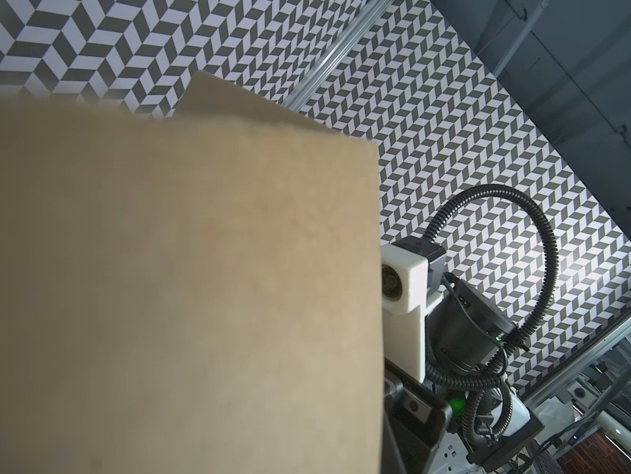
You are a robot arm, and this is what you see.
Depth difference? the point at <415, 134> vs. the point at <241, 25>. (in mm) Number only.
193
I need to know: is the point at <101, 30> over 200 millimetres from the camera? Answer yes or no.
Yes
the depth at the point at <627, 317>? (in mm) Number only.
593
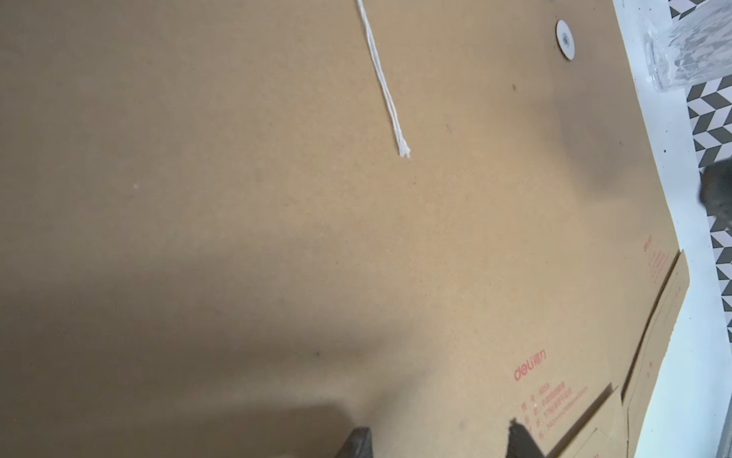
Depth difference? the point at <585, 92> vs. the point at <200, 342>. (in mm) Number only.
143
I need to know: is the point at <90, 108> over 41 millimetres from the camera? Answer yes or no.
Yes
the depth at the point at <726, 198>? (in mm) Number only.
117
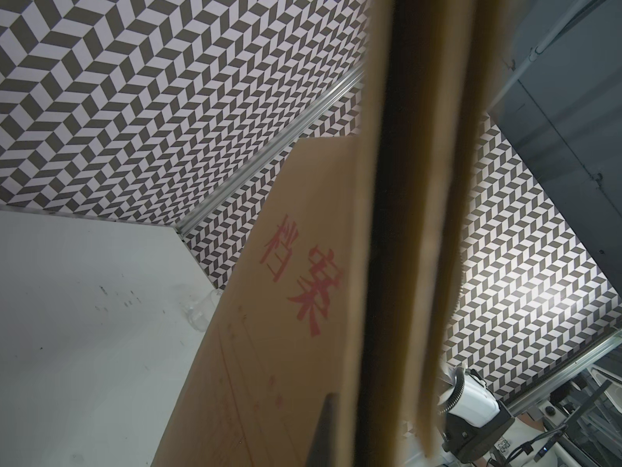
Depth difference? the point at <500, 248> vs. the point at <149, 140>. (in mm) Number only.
148
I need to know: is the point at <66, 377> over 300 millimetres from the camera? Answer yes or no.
Yes
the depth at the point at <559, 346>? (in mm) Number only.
680
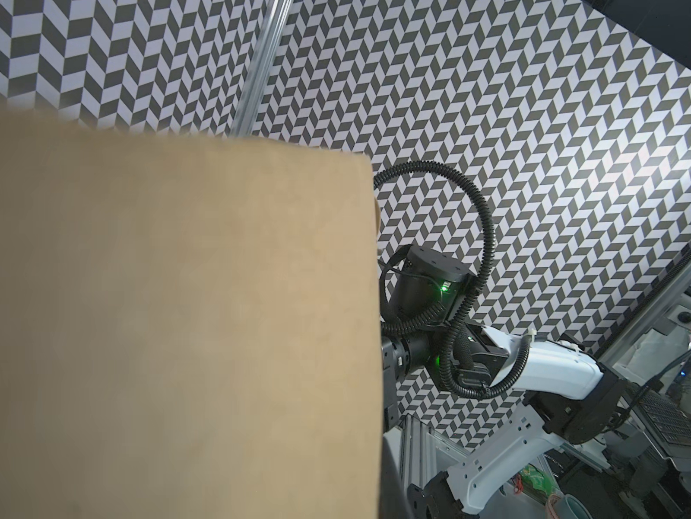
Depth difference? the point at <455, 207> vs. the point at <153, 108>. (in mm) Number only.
160
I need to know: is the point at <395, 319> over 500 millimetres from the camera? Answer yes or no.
No
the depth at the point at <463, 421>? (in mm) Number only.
771
